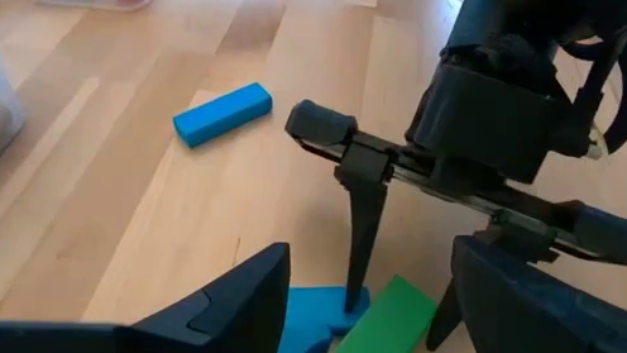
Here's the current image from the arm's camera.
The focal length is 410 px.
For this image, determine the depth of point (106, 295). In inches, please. It's roughly 9.5 in from the lens.
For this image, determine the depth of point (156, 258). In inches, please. It's roughly 10.1 in from the lens.
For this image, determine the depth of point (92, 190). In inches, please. It's roughly 11.1 in from the lens.
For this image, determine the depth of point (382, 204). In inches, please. It's roughly 8.6 in from the lens.
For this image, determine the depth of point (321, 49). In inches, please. It's roughly 15.6 in from the lens.
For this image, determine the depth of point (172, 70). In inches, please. It's roughly 14.3 in from the lens.
